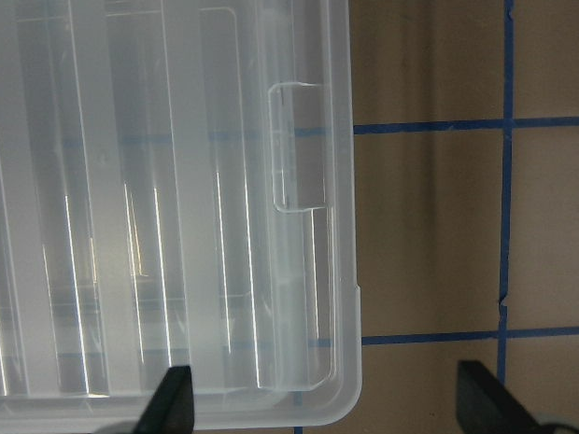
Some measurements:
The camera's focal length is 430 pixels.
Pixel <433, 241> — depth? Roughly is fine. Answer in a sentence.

It's about 49 cm away.

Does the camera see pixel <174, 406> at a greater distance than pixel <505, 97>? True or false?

False

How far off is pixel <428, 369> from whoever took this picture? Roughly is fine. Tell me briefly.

About 51 cm from the camera.

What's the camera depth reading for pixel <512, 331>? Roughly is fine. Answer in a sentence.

The camera is 50 cm from pixel <512, 331>.

